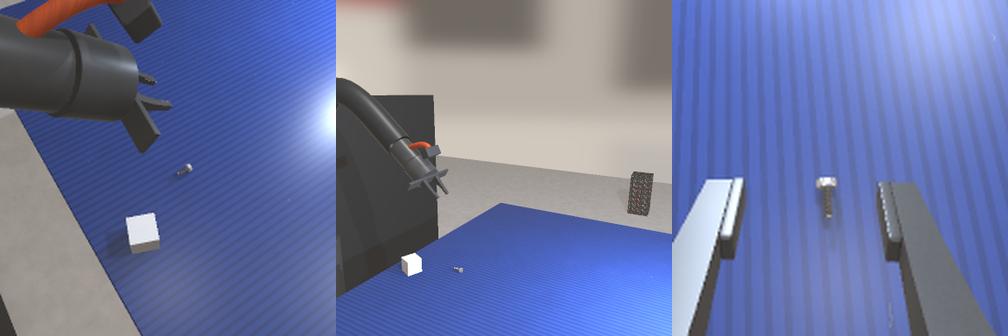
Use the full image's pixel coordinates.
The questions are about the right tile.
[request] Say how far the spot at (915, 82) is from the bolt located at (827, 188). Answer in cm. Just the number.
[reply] 9.2
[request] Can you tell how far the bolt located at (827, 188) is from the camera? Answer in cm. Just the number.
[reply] 29.1
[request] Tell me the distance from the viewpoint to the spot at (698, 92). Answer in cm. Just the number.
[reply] 31.7
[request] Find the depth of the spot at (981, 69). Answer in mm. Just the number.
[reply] 318
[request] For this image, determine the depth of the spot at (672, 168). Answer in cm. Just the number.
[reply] 30.4
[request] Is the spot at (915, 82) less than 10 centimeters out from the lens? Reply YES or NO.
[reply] NO
